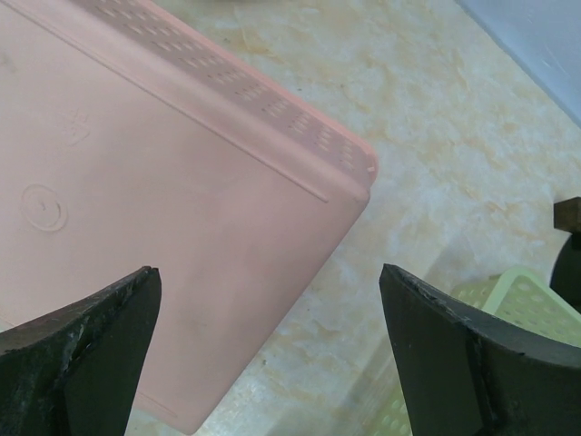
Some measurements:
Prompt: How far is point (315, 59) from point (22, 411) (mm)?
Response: It's about 405 mm.

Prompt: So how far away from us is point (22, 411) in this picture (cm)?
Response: Depth: 6.7 cm.

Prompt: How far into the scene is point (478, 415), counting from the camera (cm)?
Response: Maybe 8.0 cm.

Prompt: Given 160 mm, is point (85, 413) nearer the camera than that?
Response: yes

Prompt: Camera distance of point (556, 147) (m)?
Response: It's about 0.468 m away.

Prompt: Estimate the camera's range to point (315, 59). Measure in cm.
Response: Close to 41.1 cm.

